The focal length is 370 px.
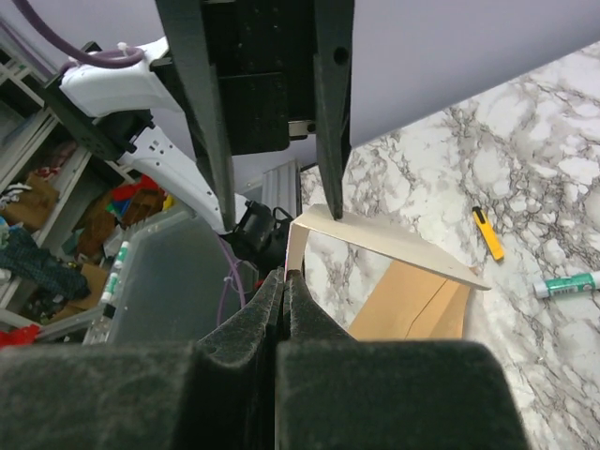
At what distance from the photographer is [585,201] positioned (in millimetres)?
498

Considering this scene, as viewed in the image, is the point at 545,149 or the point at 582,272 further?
the point at 545,149

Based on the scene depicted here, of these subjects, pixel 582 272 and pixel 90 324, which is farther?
pixel 90 324

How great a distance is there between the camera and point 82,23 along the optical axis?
0.649 metres

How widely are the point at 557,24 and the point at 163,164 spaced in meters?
0.753

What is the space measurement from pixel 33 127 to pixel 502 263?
267.5 cm

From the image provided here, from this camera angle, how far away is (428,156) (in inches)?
27.28

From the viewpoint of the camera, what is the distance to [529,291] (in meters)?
0.466

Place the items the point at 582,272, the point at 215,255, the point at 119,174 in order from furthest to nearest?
1. the point at 119,174
2. the point at 215,255
3. the point at 582,272

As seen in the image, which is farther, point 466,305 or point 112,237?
point 112,237

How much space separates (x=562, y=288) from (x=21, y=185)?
2507 millimetres

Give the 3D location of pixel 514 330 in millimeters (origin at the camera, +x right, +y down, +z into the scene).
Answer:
(260, 127, 448)

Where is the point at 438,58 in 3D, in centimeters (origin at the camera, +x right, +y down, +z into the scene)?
(26.8, -33.5, 72.2)

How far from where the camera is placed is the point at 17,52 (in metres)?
0.660

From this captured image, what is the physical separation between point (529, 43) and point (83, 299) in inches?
89.49

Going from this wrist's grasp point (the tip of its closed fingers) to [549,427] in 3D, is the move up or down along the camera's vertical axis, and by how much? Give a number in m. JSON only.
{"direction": "down", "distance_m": 0.189}

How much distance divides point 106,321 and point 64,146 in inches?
89.44

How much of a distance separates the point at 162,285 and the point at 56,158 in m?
2.268

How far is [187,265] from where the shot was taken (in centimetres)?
86.2

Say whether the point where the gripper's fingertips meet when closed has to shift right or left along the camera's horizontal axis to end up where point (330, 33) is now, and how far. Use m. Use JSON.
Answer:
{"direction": "right", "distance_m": 0.019}

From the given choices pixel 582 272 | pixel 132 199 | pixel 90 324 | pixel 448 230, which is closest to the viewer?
pixel 582 272

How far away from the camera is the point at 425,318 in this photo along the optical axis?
0.512m

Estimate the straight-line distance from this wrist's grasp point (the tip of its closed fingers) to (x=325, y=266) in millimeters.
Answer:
513

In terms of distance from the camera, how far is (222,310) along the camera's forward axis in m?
0.713

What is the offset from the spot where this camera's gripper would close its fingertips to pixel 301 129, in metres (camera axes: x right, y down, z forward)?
(0.005, -0.083, 0.089)

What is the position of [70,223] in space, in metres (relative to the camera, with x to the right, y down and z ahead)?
(-1.747, -0.031, 2.740)

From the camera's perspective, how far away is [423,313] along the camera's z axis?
51.7 cm
